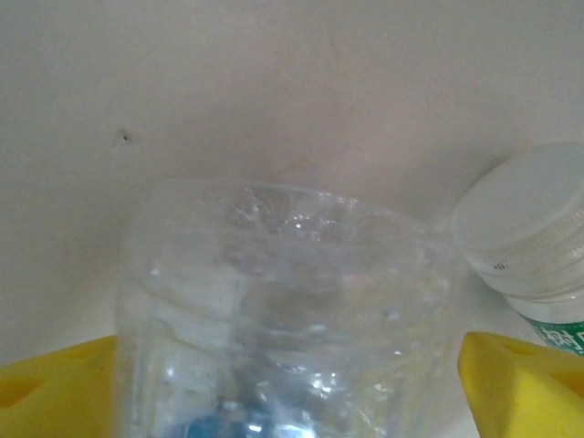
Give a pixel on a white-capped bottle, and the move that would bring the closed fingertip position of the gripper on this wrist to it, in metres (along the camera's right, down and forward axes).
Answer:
(525,237), offset (0.057, -0.030, -0.004)

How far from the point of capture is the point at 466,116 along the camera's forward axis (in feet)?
0.354

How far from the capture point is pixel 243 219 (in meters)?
0.101

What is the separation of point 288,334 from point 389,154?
63mm

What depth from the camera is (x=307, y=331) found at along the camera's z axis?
4.46 inches

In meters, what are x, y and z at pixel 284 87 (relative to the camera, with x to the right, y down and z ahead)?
(-0.002, -0.035, 0.096)

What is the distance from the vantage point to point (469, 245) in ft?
0.334

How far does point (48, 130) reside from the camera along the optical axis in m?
0.088

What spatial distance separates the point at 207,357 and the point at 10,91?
8.6 centimetres

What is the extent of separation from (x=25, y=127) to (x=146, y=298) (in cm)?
5.2

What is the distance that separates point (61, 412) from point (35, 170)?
5.8cm

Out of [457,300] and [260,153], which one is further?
[457,300]

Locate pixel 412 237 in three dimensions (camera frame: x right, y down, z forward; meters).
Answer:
(0.038, 0.006, 0.112)

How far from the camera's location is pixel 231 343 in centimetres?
10.8

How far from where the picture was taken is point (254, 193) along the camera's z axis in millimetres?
101

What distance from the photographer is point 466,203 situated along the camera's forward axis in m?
0.111

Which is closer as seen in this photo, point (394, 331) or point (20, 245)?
point (20, 245)
